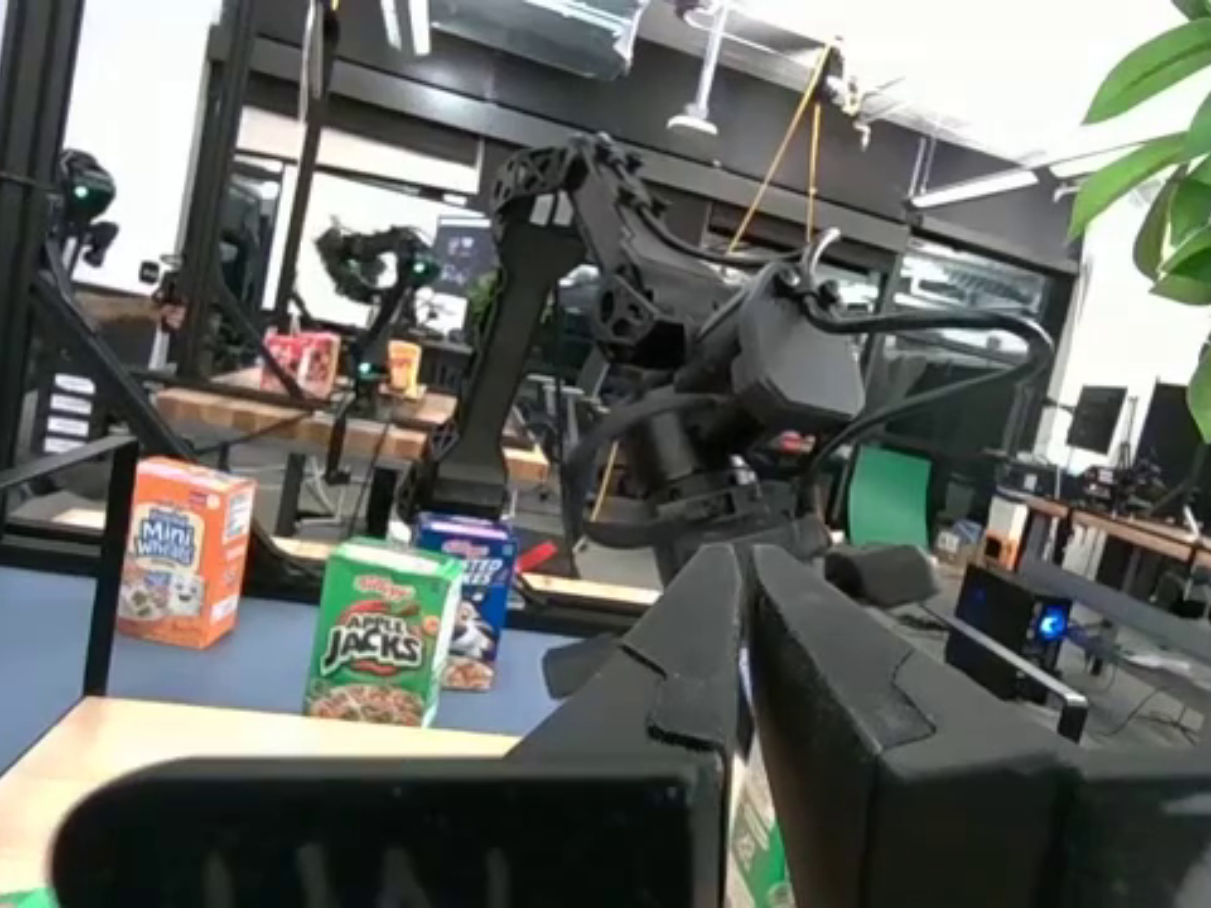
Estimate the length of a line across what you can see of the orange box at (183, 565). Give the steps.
Real size ~ 12.8 cm
Edges: (172, 644), (198, 465)
Apparent size = sqrt((198 - 172)**2 + (644 - 465)**2) = 181 px
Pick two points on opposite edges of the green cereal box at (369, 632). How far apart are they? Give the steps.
Real size ~ 7.7 cm
Edges: (319, 624), (449, 645)
Apparent size = sqrt((449 - 319)**2 + (645 - 624)**2) = 132 px
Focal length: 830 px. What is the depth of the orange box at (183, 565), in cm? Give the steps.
Depth = focal length * real size / apparent size = 830 * 12.8 / 181 = 58.7 cm
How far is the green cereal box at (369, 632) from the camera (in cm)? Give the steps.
Depth = focal length * real size / apparent size = 830 * 7.7 / 132 = 48.4 cm
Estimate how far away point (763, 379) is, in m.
0.32
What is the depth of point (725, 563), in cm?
9.8
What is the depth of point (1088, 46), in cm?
391.1
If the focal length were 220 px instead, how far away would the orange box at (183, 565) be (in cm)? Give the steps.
Depth = focal length * real size / apparent size = 220 * 12.8 / 181 = 15.6 cm
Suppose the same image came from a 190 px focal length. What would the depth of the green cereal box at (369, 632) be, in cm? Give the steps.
Depth = focal length * real size / apparent size = 190 * 7.7 / 132 = 11.1 cm
